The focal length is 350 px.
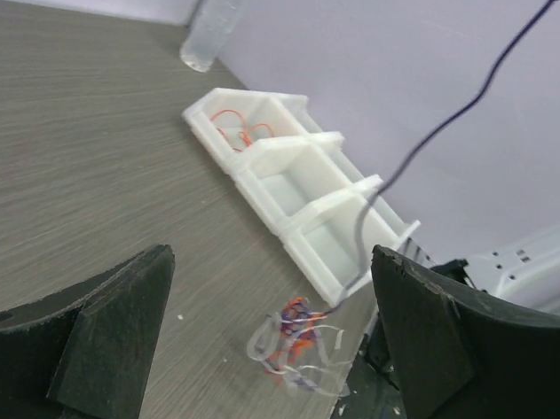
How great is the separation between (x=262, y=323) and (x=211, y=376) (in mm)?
90

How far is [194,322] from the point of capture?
0.35m

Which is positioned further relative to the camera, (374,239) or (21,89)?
(374,239)

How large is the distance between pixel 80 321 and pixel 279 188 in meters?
0.53

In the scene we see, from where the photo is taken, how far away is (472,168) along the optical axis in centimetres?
68.6

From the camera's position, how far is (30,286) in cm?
28.4

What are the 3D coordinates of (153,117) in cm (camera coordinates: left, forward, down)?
(19.0, 52.2, -13.9)

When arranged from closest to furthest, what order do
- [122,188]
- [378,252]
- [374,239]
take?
[378,252]
[122,188]
[374,239]

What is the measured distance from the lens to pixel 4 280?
27.6 cm

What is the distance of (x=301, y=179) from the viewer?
632mm

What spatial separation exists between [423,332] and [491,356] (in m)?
0.03

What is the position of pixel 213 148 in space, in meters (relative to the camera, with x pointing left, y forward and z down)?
(0.097, 0.511, -0.090)

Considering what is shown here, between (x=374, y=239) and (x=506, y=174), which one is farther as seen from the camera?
(x=506, y=174)

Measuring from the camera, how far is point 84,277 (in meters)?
0.31

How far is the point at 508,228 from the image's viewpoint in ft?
2.27

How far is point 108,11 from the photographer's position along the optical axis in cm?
65.7

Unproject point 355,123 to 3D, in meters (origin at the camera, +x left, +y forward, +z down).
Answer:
(-0.165, 0.764, -0.189)

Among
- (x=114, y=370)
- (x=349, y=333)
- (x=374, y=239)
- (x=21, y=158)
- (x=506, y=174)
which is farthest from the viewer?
(x=506, y=174)

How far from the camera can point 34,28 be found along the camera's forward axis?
488 mm

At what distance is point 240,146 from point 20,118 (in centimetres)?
31.4

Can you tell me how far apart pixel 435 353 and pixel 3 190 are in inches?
14.94

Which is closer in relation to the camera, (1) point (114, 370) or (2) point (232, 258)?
(1) point (114, 370)

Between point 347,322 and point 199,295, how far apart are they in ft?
0.74
